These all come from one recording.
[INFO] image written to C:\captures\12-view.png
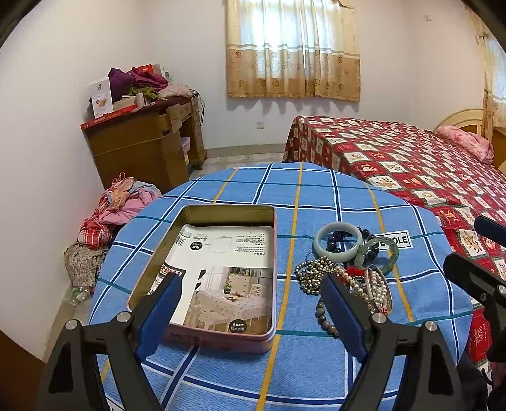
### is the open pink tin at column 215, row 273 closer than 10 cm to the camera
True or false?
False

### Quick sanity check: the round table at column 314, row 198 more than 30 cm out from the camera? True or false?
True

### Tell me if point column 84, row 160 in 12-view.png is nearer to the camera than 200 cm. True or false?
True

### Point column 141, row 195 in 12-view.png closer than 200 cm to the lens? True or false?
True

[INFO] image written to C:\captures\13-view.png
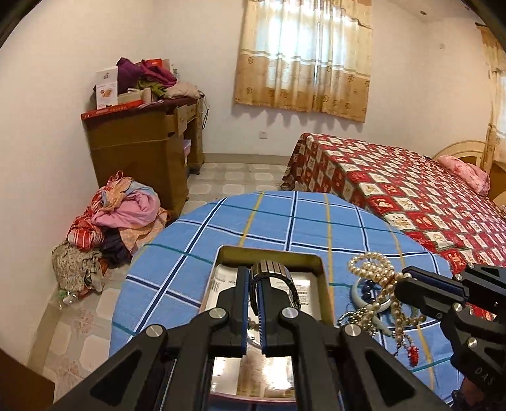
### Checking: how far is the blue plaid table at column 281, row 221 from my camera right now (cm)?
About 40.6 cm

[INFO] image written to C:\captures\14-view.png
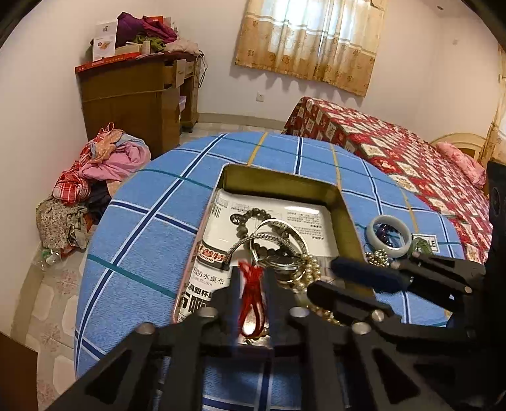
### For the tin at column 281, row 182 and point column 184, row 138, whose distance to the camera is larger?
Point column 184, row 138

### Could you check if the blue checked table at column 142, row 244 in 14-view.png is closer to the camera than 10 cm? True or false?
False

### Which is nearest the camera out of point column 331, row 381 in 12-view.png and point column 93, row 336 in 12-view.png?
Point column 93, row 336 in 12-view.png

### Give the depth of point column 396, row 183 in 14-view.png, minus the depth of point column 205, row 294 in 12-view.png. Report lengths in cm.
14.9 cm

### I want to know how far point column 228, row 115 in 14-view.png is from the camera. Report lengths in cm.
About 212.3 cm

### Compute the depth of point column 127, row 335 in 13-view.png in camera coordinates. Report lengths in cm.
About 17.5 cm

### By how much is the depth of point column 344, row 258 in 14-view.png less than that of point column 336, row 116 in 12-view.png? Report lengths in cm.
198.5 cm

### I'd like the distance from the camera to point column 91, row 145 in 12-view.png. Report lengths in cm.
About 101.7 cm

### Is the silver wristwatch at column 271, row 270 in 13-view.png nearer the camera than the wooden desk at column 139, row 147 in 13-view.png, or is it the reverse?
The silver wristwatch

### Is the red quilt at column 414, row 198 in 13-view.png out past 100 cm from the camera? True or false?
False

